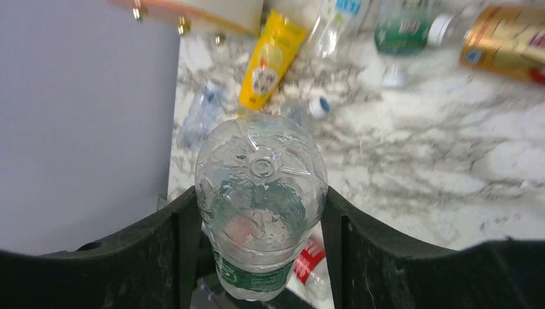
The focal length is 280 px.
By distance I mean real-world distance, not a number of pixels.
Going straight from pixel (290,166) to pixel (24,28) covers 675 mm.
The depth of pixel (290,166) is 133 mm.
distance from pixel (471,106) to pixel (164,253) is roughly 375 mm
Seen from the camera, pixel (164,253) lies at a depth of 89 mm.
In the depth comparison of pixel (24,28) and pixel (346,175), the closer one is pixel (346,175).
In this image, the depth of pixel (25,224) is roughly 614 mm.
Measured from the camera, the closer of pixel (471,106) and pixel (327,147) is pixel (471,106).
